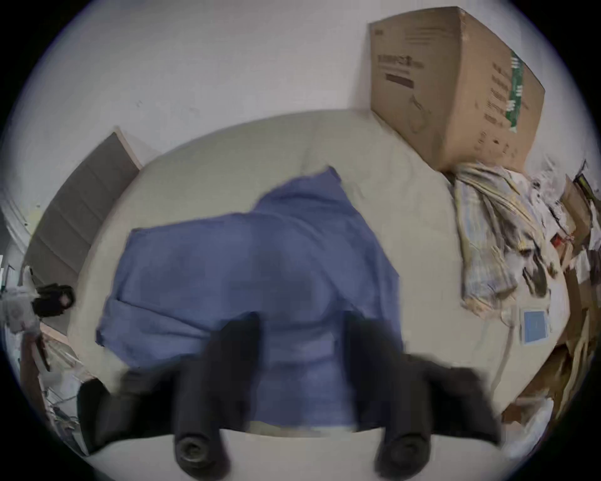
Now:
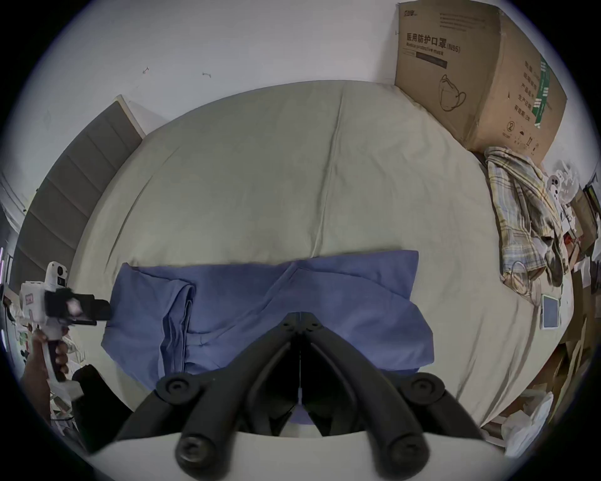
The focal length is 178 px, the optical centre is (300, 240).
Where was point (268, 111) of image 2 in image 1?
[247, 150]
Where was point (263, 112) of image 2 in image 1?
[243, 150]
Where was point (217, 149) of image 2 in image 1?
[202, 190]
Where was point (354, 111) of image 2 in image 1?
[324, 145]
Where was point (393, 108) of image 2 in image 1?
[363, 136]
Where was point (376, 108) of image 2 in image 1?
[346, 139]
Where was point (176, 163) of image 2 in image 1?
[168, 200]
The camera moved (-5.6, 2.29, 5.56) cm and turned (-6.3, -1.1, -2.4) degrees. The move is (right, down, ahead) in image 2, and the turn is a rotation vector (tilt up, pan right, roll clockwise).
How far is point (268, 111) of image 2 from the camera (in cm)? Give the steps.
Match in image 1: (247, 150)
Lens distortion: too large to triangulate
Estimated depth ≈ 44.2 cm
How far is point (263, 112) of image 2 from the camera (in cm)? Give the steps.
Match in image 1: (243, 150)
Lens distortion: too large to triangulate
Estimated depth ≈ 44.6 cm
